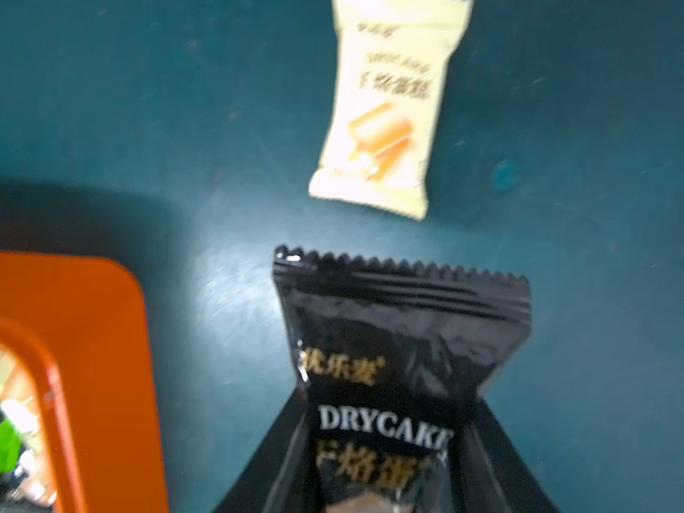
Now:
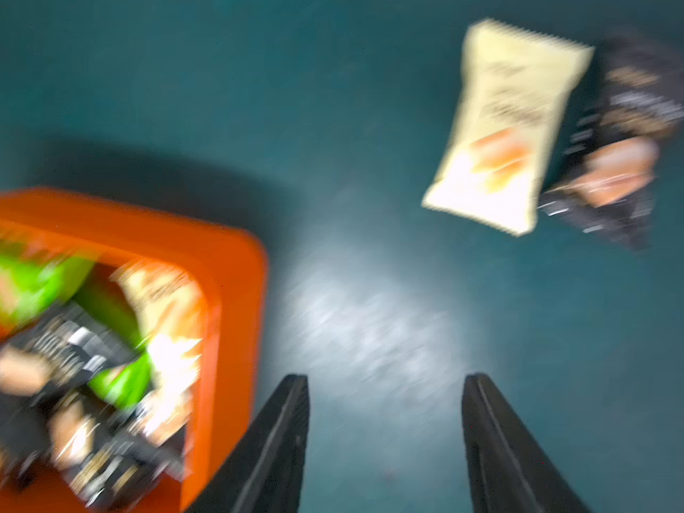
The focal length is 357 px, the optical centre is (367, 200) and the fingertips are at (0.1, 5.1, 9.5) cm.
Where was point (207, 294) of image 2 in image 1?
[28, 360]
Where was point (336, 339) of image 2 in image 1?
[243, 354]
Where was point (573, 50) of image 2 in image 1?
[451, 3]
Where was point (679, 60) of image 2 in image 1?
[566, 2]
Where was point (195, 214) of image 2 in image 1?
[42, 245]
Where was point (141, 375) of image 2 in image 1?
[9, 438]
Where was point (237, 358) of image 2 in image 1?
[117, 404]
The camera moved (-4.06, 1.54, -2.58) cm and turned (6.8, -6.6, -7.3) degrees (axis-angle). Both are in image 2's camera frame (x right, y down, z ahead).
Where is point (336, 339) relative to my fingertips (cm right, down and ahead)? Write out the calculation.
Match in image 1: (243, 354)
Lens distortion: small
With the camera's turn undone = (243, 354) rotated by (-6.8, 6.6, 7.3) degrees = (260, 385)
Disparity in x = 260 - 336 = -76 px
Pixels from centre = 260 - 367 = -107 px
Depth = (focal length · move right - pixels from centre · move ahead) / disparity = (357 · (-4.06) - (-107) · (-2.58)) / (-76) = (-1449.42 - 276.06) / (-76) = -1725.48 / (-76) = 22.7 cm
Right of the camera ≈ -2.0 cm
Down from the camera ≈ 8.3 cm
Offset = (right, down, depth) - fingertips = (-2.0, 8.3, 22.7) - (0.1, 5.1, 9.5) = (-2.1, 3.2, 13.2) cm
Between the fingers? no
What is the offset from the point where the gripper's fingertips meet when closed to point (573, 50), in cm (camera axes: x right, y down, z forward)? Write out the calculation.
Match in image 1: (451, 3)
Lens distortion: small
With the camera's turn undone = (451, 3) rotated by (-6.8, 6.6, 7.3) degrees = (511, 63)
Disparity in x = 511 - 573 = -62 px
Pixels from centre = 511 - 367 = 144 px
Depth = (focal length · move right - pixels from centre · move ahead) / disparity = (357 · (-4.06) - 144 · (-2.58)) / (-62) = (-1449.42 - (-371.52)) / (-62) = -1077.9 / (-62) = 17.4 cm
Right of the camera ≈ 10.0 cm
Down from the camera ≈ -6.8 cm
Offset = (right, down, depth) - fingertips = (10.0, -6.8, 17.4) - (0.1, 5.1, 9.5) = (9.9, -11.9, 7.9) cm
Between the fingers? no
